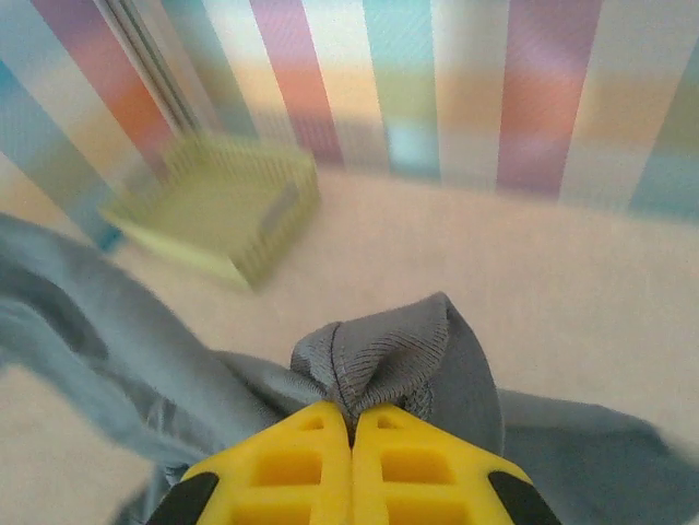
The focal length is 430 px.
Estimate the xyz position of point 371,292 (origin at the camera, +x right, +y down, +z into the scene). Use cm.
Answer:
(3.6, 3.7, 55.6)

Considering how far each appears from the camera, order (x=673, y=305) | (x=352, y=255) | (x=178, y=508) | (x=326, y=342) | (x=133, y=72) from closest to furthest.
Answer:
(x=178, y=508), (x=326, y=342), (x=673, y=305), (x=352, y=255), (x=133, y=72)

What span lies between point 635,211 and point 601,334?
0.675ft

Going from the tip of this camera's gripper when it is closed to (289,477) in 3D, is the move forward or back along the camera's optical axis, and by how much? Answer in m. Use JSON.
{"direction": "back", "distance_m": 0.020}

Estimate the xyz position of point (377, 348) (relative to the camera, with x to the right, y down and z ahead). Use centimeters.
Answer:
(0.7, 1.9, 9.7)

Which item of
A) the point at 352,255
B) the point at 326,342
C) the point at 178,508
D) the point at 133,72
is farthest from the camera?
the point at 133,72

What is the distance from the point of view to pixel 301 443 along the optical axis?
0.07m

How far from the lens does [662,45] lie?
419mm

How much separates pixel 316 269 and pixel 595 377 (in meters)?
0.36

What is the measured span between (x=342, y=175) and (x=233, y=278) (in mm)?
256

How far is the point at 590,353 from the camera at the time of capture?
44.8cm

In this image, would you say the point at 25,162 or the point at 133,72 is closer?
the point at 25,162

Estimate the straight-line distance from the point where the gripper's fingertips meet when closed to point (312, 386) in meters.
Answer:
0.01

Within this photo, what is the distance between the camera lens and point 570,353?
453mm

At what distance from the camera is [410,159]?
0.68 meters

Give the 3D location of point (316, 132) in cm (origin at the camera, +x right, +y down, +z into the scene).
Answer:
(-4.8, -22.4, 73.2)

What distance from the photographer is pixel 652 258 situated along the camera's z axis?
499 millimetres

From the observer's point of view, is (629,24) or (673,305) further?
(673,305)

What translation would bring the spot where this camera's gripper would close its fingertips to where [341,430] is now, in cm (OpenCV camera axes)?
(-0.2, -0.5, -1.6)

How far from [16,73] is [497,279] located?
71.1cm

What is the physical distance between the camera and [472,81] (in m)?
0.54

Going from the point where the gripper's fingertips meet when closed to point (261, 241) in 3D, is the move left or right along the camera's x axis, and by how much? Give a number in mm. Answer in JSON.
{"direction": "left", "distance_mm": 112}

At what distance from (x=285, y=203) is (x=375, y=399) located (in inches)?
20.57

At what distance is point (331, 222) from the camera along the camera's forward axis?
652mm

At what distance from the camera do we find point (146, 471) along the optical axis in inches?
18.62

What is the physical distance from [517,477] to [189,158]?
0.80 meters

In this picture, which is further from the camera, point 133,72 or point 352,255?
point 133,72
